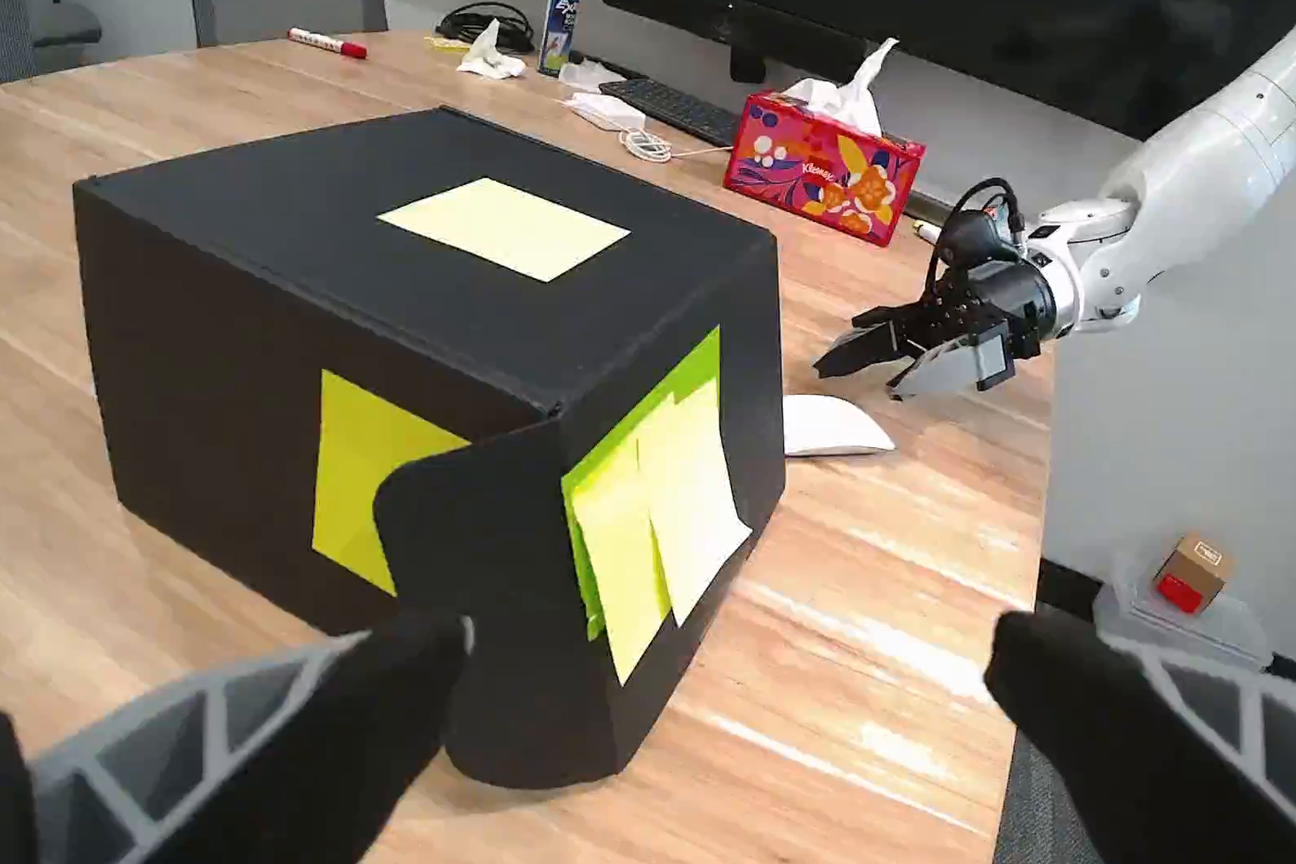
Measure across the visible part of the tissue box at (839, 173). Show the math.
Real size ≈ 22.4 cm
Endpoints: (737, 139), (907, 197)
Size in the image = √((907 − 737)² + (197 − 139)²) = 180 px
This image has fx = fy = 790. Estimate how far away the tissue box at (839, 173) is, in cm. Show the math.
Depth = focal length × real size / size in the image = 790 × 22.4 / 180 = 98.3 cm
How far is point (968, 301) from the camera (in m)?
0.562
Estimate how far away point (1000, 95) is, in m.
1.294
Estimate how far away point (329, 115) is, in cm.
84.3
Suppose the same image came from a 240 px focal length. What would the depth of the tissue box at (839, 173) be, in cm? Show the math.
Depth = focal length × real size / size in the image = 240 × 22.4 / 180 = 29.9 cm
